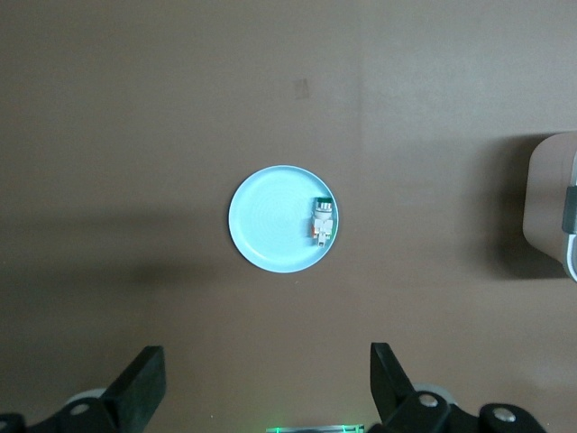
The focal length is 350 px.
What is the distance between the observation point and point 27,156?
1.899 feet

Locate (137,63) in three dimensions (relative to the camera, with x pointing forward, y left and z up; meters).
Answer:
(0.551, 0.245, 0.249)

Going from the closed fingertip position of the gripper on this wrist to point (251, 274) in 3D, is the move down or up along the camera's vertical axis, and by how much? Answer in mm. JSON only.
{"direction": "down", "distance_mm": 35}

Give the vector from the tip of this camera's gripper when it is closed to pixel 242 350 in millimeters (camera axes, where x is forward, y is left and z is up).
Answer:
(493, 83, -183)

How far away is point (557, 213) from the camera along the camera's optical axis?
0.491 meters

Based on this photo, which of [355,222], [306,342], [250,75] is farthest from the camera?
[306,342]

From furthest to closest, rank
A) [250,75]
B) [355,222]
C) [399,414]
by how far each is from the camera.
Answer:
[355,222] → [250,75] → [399,414]

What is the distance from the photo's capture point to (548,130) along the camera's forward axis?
1.895 ft

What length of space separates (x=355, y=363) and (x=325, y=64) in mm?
536

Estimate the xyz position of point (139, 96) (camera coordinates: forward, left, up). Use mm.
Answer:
(561, 246, 200)

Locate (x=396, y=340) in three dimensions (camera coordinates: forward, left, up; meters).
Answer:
(0.656, -0.197, -0.226)

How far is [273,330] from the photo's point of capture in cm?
64.9

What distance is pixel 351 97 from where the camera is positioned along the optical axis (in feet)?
1.852

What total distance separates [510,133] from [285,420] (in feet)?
2.206

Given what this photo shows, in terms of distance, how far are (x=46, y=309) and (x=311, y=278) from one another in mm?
490

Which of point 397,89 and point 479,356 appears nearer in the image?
point 397,89

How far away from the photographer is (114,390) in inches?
4.55

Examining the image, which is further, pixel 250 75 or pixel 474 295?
pixel 474 295

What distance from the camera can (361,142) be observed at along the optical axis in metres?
0.580

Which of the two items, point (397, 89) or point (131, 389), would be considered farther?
point (397, 89)

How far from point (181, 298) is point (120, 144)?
286 millimetres

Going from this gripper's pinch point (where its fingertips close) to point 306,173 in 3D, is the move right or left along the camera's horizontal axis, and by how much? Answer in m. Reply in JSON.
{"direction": "right", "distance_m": 0.035}

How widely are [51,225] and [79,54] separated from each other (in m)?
0.290

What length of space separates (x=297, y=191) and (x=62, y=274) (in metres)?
0.448

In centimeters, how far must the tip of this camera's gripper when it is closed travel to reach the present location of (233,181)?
45.4

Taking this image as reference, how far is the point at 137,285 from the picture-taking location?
24.73 inches

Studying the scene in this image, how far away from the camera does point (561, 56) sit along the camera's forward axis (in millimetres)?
554
